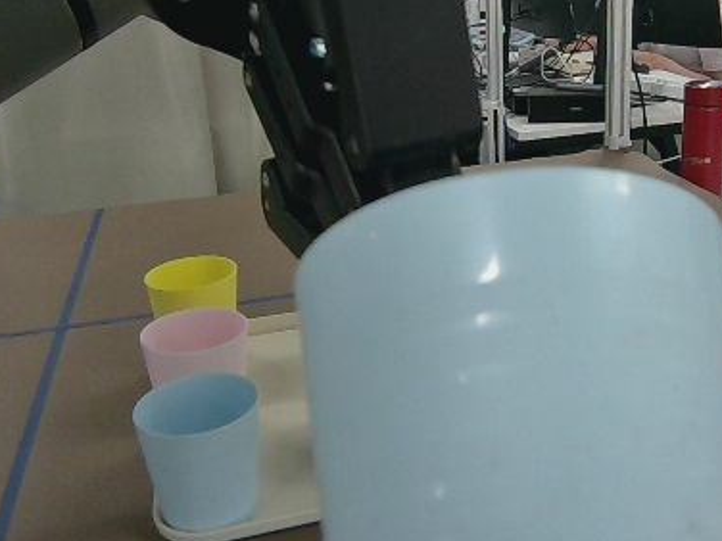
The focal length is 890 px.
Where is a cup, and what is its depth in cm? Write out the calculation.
Pixel: (198, 438)
Edge pixels: (188, 378), (225, 527)
Size in the image = sqrt((225 - 188)^2 + (527 - 378)^2) = 154 px
Real size ≈ 9.7 cm
Depth = focal length * real size / size in the image = 890 * 9.7 / 154 = 56.1 cm
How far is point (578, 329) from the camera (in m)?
0.131
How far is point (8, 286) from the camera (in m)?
0.969
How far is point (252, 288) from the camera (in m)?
0.942
